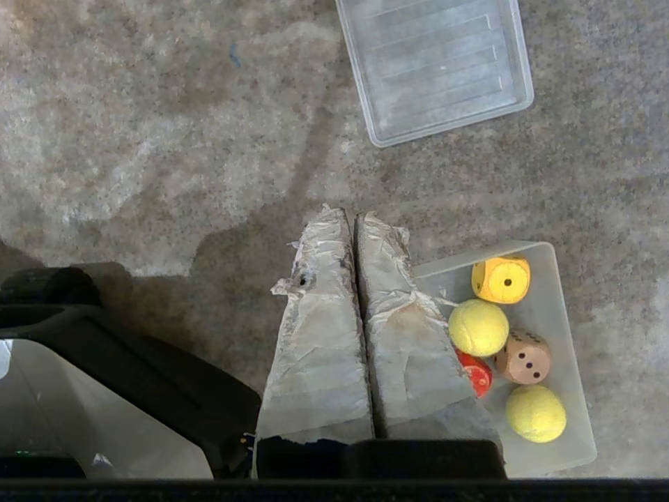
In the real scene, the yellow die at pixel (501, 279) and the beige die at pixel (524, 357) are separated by 10.0 cm, point to point.
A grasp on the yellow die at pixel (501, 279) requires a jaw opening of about 6.1 cm.
